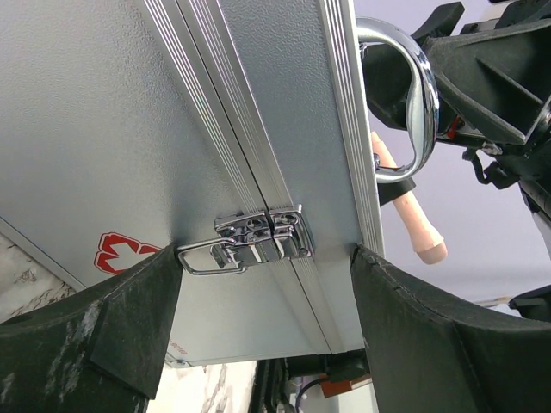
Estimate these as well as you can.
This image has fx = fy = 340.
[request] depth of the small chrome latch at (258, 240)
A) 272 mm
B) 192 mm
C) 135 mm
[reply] C
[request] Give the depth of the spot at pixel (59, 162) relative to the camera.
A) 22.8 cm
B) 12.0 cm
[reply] B
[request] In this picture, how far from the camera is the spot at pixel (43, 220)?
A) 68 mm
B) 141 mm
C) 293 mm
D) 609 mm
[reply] B
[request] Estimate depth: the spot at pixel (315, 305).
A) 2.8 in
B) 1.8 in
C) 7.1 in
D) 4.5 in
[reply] C
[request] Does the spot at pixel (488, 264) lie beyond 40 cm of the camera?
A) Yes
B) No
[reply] A
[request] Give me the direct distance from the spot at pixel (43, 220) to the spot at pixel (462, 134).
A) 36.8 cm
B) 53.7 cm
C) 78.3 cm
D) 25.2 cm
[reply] D
